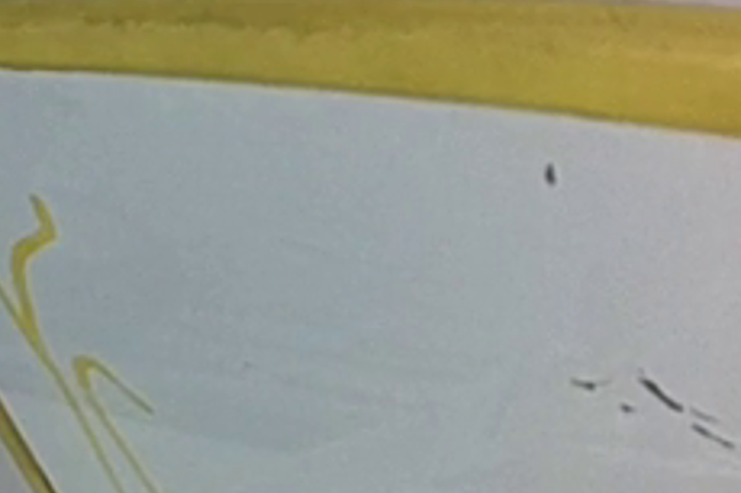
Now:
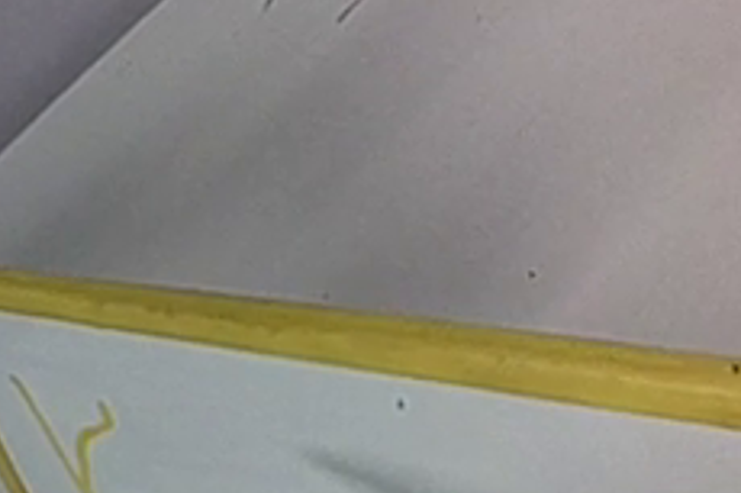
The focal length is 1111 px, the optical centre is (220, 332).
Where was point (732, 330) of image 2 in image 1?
out of view
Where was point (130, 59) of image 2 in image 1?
out of view
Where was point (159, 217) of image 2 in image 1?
hidden
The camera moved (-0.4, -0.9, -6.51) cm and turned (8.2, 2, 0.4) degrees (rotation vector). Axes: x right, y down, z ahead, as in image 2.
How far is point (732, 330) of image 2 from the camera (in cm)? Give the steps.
Same point in image 1: out of view, so can't triangulate
Depth by eye ≈ 34.9 cm
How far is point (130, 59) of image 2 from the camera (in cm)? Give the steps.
Same point in image 1: out of view, so can't triangulate
Depth by eye ≈ 65.2 cm
